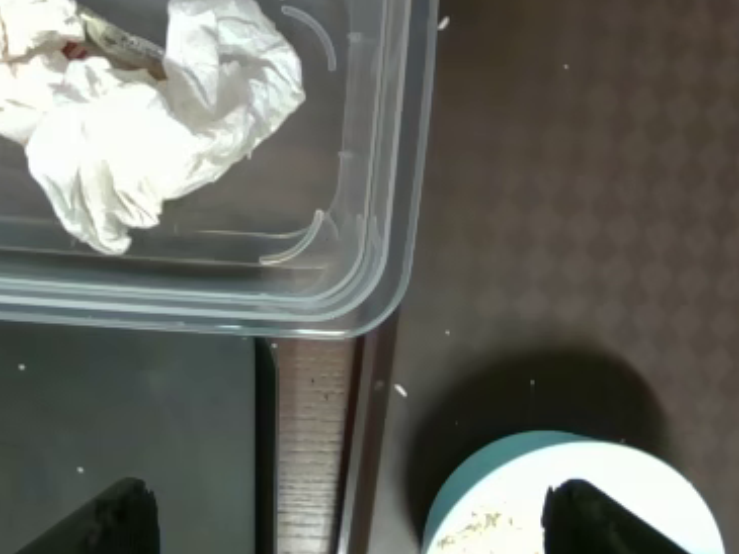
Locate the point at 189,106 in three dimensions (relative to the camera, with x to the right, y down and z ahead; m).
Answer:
(-0.057, -0.054, 0.206)

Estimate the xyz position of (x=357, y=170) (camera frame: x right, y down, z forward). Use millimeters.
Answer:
(-5, -42, 264)

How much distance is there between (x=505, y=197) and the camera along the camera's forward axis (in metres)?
0.275

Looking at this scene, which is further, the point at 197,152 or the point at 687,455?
the point at 687,455

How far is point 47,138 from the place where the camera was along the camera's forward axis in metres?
0.191

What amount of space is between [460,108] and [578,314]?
101 mm

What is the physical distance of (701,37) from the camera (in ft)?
0.910

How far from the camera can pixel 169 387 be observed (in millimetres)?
267

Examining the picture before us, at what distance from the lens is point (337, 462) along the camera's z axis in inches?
10.97

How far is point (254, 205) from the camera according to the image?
26.3cm

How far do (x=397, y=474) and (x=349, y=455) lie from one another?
0.074ft

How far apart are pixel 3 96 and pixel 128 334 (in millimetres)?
101

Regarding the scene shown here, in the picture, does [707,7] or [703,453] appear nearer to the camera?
[707,7]

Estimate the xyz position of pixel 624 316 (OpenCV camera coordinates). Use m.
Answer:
(0.110, 0.017, 0.286)

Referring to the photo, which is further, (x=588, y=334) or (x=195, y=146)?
(x=588, y=334)

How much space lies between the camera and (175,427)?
0.881 feet

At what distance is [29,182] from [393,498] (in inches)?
7.76

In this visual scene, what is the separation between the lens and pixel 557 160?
0.906 feet

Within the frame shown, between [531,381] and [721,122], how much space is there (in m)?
0.136

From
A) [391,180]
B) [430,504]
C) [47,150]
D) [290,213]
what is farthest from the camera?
[430,504]

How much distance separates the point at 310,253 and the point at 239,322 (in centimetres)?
10.4

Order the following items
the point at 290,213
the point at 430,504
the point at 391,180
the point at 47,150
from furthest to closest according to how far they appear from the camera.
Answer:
the point at 430,504 > the point at 290,213 > the point at 47,150 > the point at 391,180

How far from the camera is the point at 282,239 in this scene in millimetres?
265
